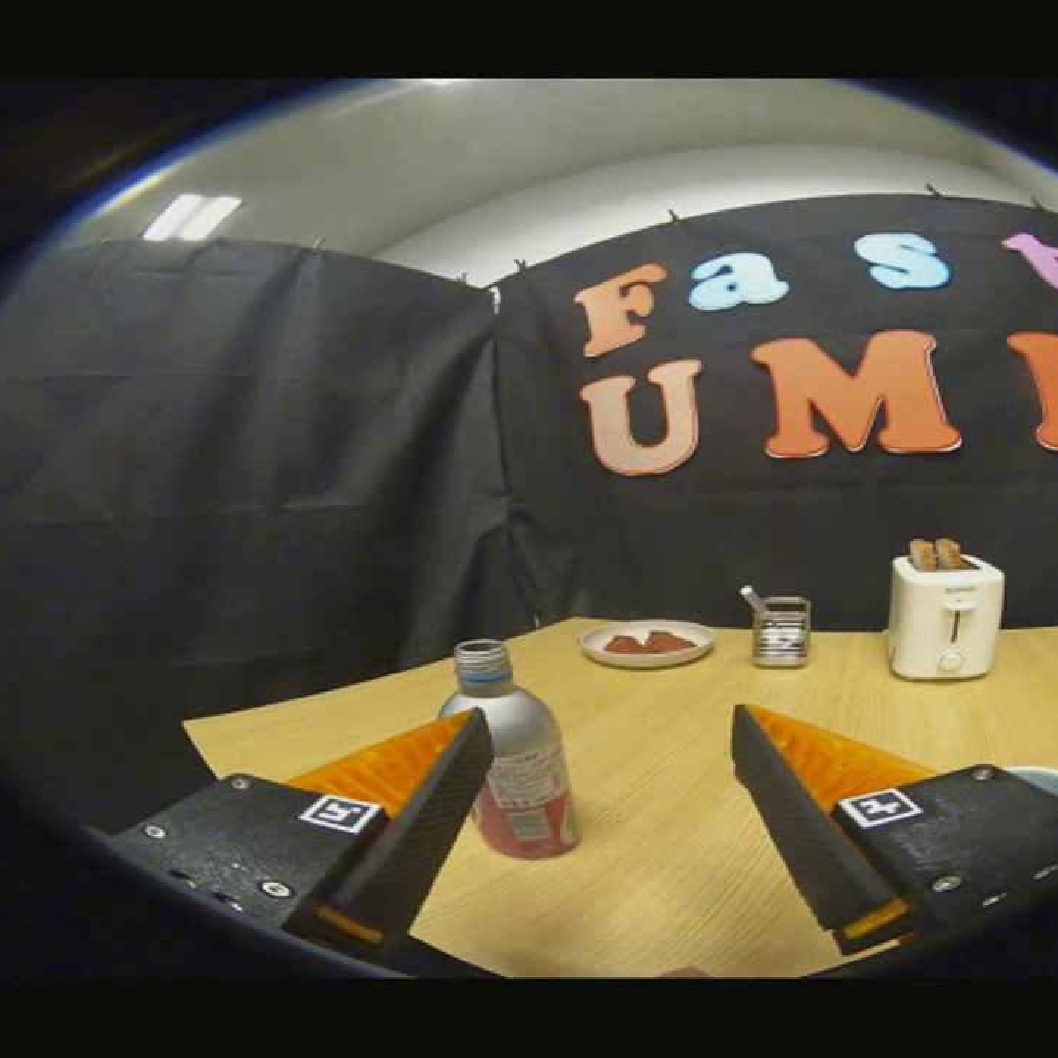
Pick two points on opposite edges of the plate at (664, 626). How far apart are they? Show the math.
Actual span ≈ 22.9 cm
Edges: (579, 643), (711, 643)
Span in the image = 711 - 579 = 132 px
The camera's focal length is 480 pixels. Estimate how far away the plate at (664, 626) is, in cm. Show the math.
Distance = focal length × actual span / span in the image = 480 × 22.9 / 132 = 83.3 cm
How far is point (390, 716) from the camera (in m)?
0.53
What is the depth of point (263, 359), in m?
0.90
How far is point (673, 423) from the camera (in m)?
1.11
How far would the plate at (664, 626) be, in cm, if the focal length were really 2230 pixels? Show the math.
Distance = focal length × actual span / span in the image = 2230 × 22.9 / 132 = 386.9 cm
